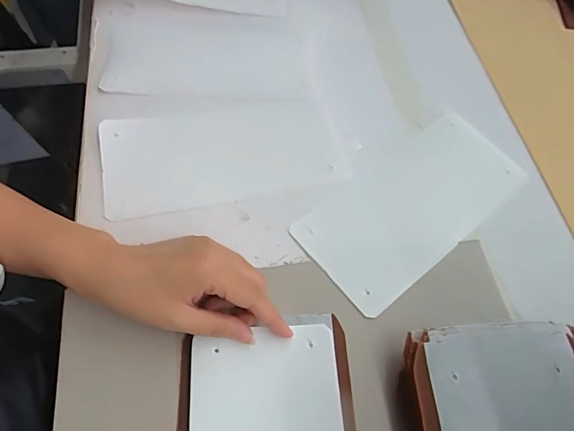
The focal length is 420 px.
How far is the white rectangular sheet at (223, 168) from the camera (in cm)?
42.4
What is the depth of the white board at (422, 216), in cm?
40.9
